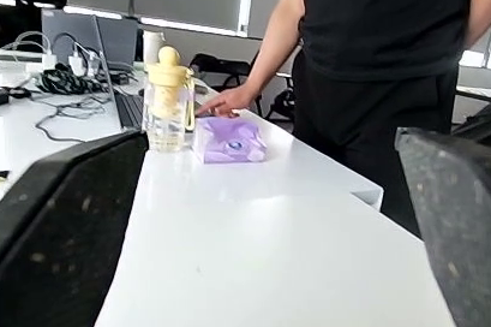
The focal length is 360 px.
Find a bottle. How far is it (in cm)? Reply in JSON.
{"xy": [167, 116], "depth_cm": 64.4}
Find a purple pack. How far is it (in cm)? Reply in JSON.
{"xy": [223, 140], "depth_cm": 64.2}
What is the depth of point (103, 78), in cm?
117.1
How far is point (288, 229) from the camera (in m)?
0.453
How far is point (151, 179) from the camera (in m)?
0.540
